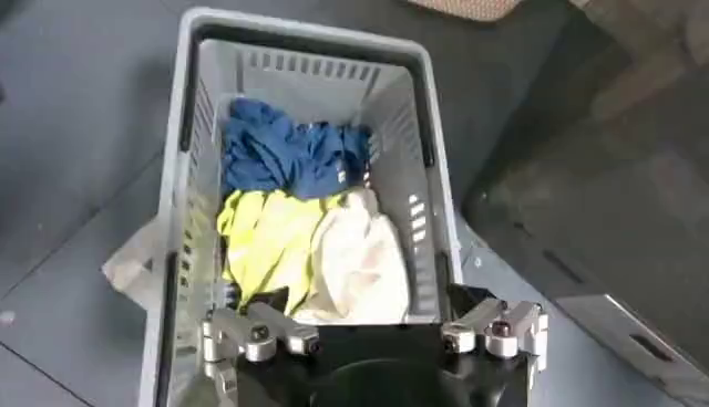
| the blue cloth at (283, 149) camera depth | 54 centimeters |
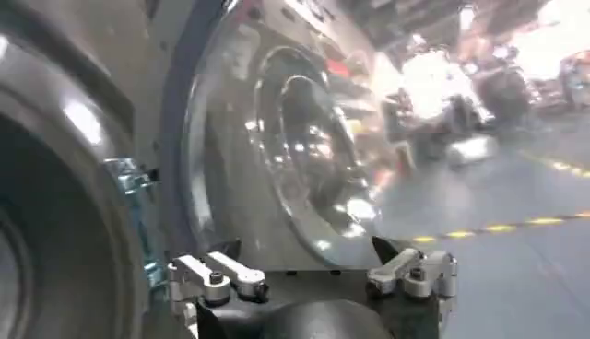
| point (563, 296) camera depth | 91 centimeters |
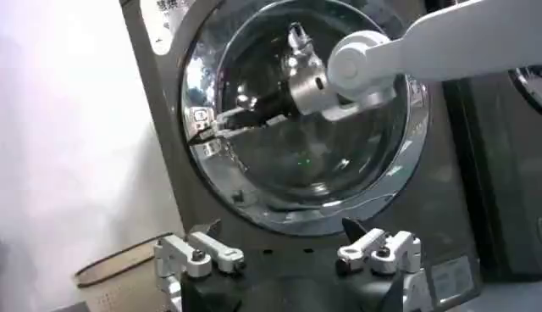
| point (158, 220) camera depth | 139 centimeters |
